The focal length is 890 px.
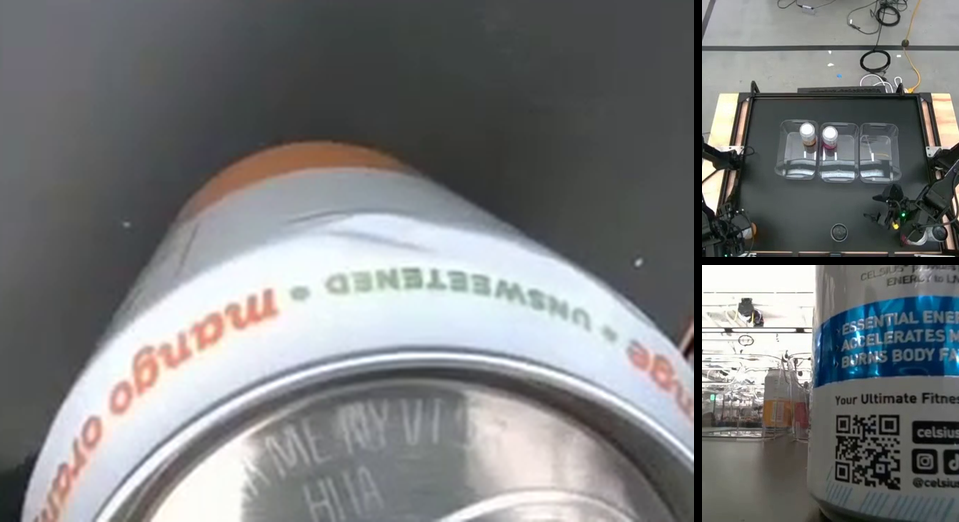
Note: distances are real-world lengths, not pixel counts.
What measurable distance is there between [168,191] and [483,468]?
0.127 meters

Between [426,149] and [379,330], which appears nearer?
[379,330]

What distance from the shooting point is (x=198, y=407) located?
6.3 cm

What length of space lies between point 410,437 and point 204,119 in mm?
125

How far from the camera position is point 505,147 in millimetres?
186

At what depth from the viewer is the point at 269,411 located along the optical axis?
6.4 centimetres

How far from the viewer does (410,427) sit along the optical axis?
6.6cm

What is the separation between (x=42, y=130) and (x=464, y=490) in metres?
0.136

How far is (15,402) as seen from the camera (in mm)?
187

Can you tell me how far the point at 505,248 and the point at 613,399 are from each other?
0.016 m

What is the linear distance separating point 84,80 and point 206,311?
0.391ft

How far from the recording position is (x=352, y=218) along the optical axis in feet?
0.258

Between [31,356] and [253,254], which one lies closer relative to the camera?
[253,254]

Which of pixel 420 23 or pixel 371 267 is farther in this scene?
pixel 420 23

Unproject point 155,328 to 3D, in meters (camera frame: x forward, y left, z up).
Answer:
(0.071, 0.016, -0.005)

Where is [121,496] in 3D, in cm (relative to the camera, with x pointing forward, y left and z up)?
(6.3, 1.7, -1.7)

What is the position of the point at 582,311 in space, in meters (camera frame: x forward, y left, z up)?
(0.071, -0.018, -0.004)

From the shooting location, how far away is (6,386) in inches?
7.33

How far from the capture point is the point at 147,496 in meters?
0.065

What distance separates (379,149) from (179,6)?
4.8 cm

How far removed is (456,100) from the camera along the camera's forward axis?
0.601 feet
